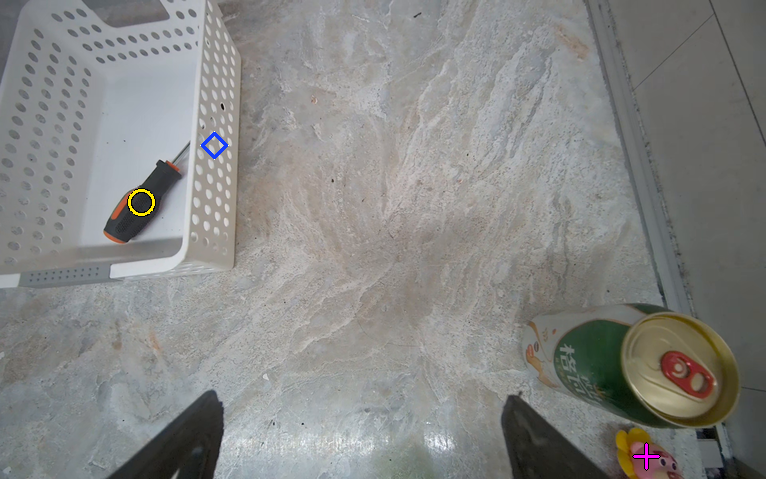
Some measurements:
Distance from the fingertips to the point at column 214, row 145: 281 mm.
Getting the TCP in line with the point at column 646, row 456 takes 222 mm to the right and 144 mm down.
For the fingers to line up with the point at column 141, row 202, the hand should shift 255 mm to the left.
